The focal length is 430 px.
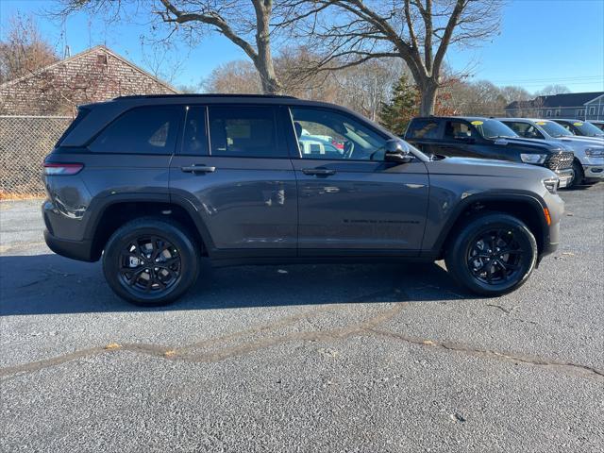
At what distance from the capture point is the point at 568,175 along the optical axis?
1067cm

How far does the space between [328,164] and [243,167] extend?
77 centimetres

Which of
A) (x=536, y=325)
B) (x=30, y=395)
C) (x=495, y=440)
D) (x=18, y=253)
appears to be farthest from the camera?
(x=18, y=253)

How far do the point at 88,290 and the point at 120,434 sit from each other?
256cm

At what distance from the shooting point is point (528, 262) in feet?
13.7

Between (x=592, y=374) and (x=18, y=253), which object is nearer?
(x=592, y=374)

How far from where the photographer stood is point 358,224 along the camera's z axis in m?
4.04

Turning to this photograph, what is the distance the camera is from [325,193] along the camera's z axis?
13.0 ft

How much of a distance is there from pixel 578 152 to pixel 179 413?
12531 mm

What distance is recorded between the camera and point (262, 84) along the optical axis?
51.0 feet

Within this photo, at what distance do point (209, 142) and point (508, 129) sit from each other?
913 centimetres

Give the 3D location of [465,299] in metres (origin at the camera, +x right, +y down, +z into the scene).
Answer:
(1.59, 0.71, 4.21)

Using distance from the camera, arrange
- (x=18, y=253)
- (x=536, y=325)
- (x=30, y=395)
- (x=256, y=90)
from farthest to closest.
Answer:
(x=256, y=90) → (x=18, y=253) → (x=536, y=325) → (x=30, y=395)

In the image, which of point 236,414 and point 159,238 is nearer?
point 236,414

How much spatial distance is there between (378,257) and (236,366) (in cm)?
179

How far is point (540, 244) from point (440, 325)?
148cm

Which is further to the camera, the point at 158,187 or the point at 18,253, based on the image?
the point at 18,253

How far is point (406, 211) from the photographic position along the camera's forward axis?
13.2 feet

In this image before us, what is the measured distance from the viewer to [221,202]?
3.93 meters

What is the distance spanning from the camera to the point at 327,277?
4871mm

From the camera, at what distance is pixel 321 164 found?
3.95 meters

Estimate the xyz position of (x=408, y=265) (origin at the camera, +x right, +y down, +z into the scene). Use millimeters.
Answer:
(1290, 476, 5285)

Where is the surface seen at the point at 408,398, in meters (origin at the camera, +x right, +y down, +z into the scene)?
(0.65, 1.06, 2.67)
